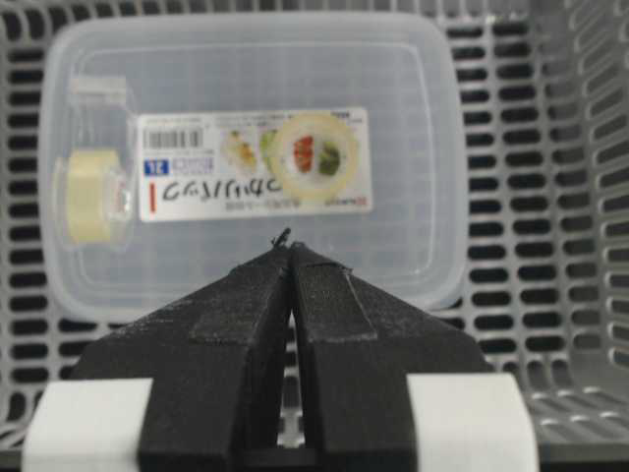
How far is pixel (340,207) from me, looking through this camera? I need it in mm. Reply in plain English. The camera sees pixel (340,207) at a depth of 303 mm.
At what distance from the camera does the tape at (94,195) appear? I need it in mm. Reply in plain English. The depth of the tape at (94,195) is 266 mm.
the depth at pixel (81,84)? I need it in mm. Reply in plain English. Pixel (81,84) sits 277 mm from the camera.
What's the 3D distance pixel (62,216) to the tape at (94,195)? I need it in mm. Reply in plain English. Straight-line distance, pixel (62,216) to the tape at (94,195): 16 mm.
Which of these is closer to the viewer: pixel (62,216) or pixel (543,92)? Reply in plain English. Between pixel (62,216) and pixel (543,92), the lens is nearest to pixel (62,216).
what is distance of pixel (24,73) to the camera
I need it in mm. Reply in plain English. In camera coordinates, pixel (24,73) has a depth of 366 mm.
